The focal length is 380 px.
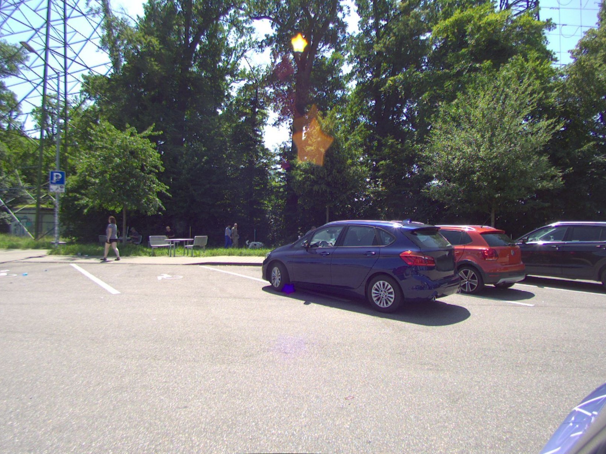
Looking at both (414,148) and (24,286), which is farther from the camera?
(414,148)

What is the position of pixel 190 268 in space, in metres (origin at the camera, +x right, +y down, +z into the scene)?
(-3.68, 1.29, 12.11)

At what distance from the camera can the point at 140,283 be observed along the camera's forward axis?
892 centimetres

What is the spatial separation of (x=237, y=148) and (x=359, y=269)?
21.2 metres

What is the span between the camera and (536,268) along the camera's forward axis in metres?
10.0

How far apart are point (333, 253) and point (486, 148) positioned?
37.4 feet

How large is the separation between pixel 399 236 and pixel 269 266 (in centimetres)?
324

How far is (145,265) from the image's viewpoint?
12.8m

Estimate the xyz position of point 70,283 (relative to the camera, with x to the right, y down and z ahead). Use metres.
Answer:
(-5.58, 1.31, 8.76)

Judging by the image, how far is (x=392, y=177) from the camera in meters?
25.4

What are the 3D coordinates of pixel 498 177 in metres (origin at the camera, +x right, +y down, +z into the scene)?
(9.12, -2.25, 18.03)

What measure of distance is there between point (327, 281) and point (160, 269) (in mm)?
6722

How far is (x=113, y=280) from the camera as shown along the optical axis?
30.5 ft

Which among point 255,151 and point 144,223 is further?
point 144,223

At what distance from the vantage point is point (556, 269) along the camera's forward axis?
31.8 feet

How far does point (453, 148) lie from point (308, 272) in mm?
14732

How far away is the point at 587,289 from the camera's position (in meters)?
9.01

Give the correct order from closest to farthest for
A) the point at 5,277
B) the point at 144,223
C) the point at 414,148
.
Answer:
the point at 5,277, the point at 414,148, the point at 144,223

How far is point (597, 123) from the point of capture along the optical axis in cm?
2142

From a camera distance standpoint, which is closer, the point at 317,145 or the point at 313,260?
the point at 313,260

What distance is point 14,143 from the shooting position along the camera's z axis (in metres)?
49.5

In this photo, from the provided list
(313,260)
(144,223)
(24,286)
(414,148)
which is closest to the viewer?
(313,260)

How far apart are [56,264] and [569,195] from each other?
2564 cm
